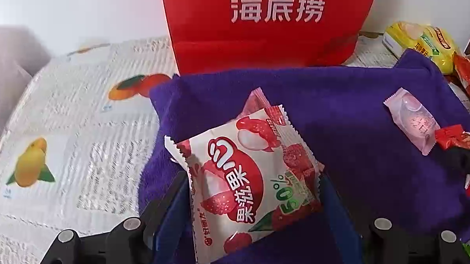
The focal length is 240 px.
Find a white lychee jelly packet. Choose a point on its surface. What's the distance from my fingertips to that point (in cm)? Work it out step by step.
Where the fingertips would meet: pixel (256, 177), depth ≈ 13.1 cm
White lychee jelly packet: pixel (247, 187), depth ≈ 10.3 cm
Ahead = object depth - fingertip depth = 10.3 - 13.1 = -2.8 cm
Right of the fingertips ≈ -0.4 cm
Down from the fingertips ≈ -0.3 cm
Distance = √(ahead² + right² + down²) = √((-2.8)² + (-0.4)² + (-0.3)²) = 2.8 cm
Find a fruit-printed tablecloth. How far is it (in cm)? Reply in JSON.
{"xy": [65, 136], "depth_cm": 20.7}
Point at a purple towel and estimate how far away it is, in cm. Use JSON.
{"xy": [351, 117], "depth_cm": 24.0}
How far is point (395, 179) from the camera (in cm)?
19.1
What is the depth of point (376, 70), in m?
0.25
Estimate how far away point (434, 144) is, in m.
0.21
